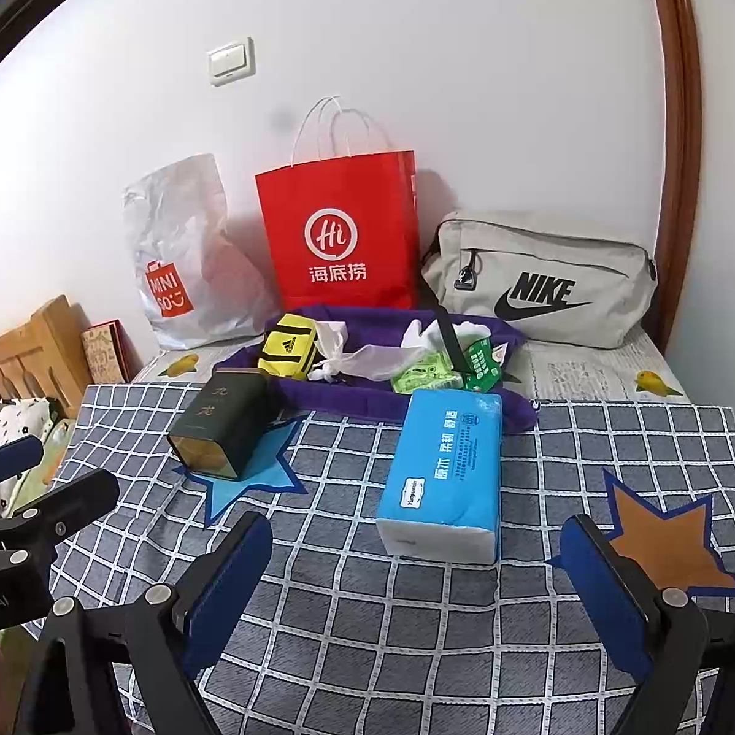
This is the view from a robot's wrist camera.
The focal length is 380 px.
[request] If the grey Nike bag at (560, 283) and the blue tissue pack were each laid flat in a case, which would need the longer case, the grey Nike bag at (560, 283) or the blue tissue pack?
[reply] The grey Nike bag
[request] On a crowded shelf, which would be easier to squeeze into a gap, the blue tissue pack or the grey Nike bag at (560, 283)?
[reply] The blue tissue pack
